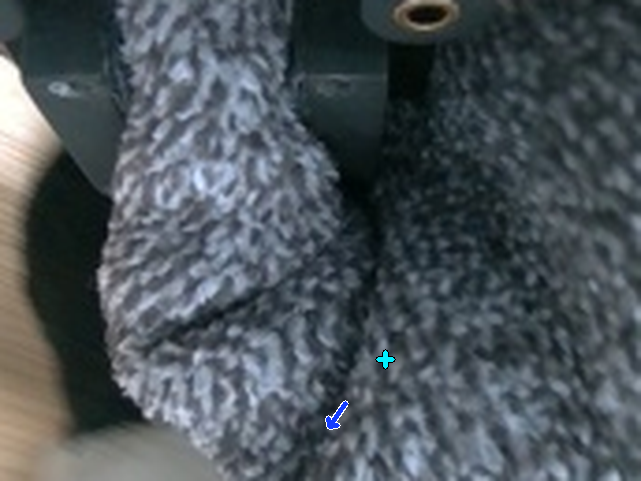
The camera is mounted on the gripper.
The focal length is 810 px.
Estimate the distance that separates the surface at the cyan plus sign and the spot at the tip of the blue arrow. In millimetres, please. 9 millimeters
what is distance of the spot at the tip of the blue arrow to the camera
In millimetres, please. 81 millimeters
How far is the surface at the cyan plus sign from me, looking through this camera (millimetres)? 80 millimeters
